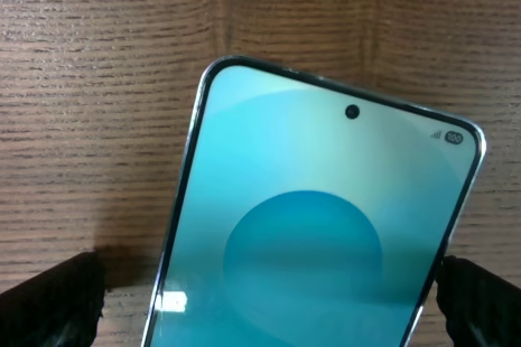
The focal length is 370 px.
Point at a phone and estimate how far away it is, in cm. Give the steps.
Pixel: (329, 168)
Edge pixels: (176, 197), (442, 256)
Apparent size = √((442 − 176)² + (256 − 197)²) = 272 px
Real size ≈ 7.4 cm
Distance = focal length × real size / apparent size = 370 × 7.4 / 272 = 10.1 cm
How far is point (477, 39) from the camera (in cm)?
9.3
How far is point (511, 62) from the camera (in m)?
0.094
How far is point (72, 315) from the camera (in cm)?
8.3
